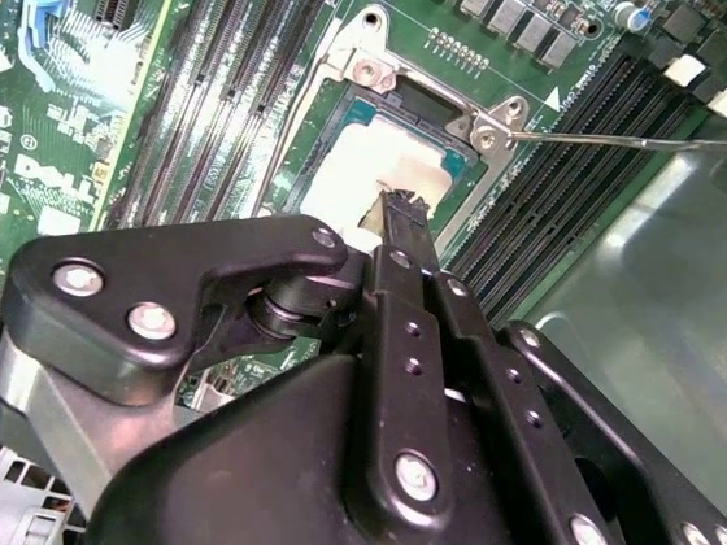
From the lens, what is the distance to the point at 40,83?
0.143 metres

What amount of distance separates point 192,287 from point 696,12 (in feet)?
0.567

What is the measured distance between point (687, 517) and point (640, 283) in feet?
0.369

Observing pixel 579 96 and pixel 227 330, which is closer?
pixel 227 330

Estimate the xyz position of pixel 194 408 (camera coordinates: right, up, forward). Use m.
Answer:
(-0.080, -0.064, 0.241)

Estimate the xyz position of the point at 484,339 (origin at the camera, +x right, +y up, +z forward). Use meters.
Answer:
(0.024, -0.013, 0.104)

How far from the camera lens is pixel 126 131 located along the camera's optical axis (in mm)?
135

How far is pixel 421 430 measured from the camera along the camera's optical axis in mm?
72

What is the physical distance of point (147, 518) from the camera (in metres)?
0.051

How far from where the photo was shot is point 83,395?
67 millimetres

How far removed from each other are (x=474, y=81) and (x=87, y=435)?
0.149m

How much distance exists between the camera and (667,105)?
17.1 centimetres

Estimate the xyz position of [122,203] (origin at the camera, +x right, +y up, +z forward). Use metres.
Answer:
(-0.084, 0.024, 0.176)

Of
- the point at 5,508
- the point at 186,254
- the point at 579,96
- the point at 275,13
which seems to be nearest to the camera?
the point at 186,254

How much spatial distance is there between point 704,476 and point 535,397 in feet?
0.276

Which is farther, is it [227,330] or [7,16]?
[7,16]

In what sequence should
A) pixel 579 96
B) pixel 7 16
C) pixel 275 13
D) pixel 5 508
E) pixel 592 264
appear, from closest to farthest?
pixel 7 16, pixel 275 13, pixel 579 96, pixel 592 264, pixel 5 508

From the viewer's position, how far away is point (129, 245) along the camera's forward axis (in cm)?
8.1

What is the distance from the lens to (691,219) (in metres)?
0.177

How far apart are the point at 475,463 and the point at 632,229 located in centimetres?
15.1

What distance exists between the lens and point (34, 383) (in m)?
0.069

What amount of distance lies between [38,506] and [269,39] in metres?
0.235
